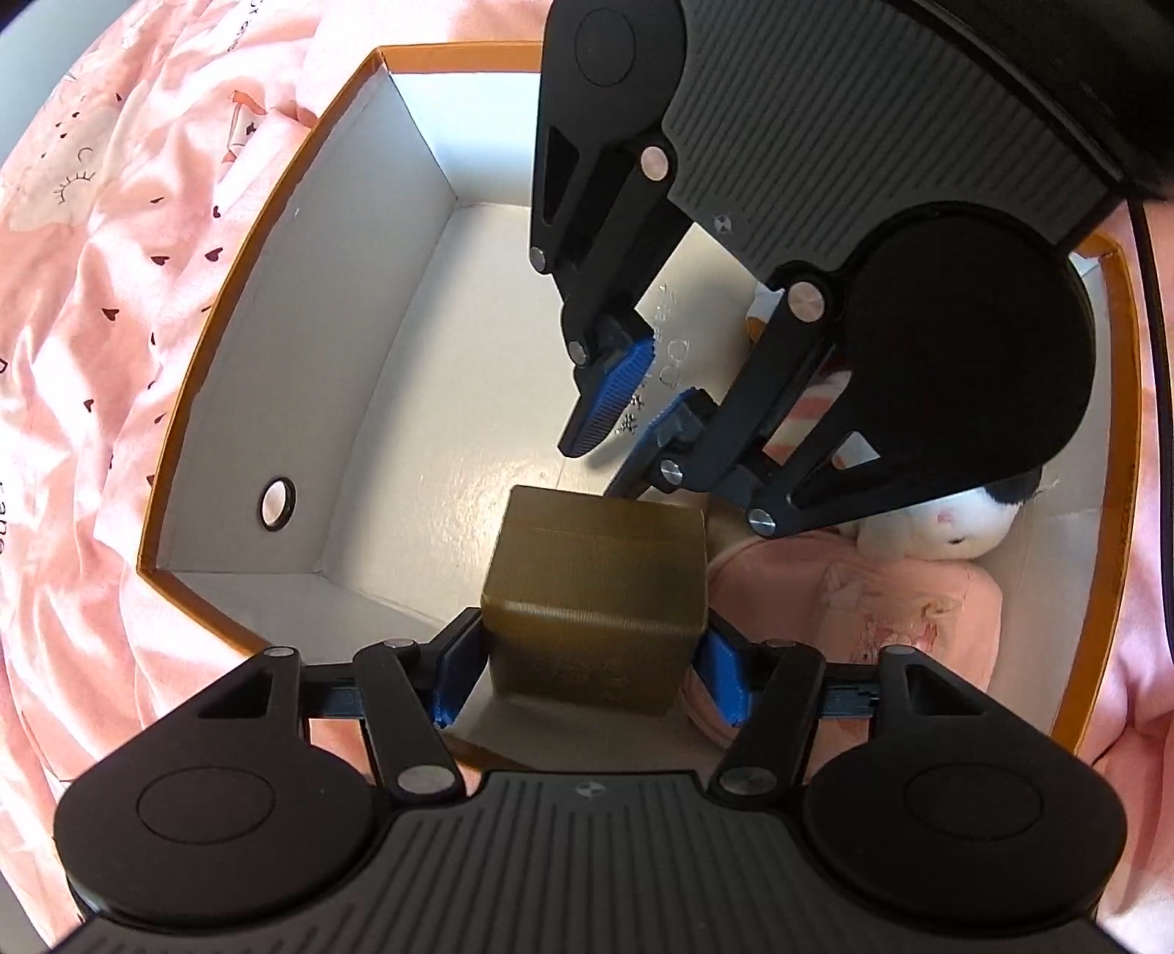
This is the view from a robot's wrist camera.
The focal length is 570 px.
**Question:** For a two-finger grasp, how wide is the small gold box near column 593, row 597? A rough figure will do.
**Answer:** I'd put it at 5 cm.

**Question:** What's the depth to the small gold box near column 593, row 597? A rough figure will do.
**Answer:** That's 13 cm.

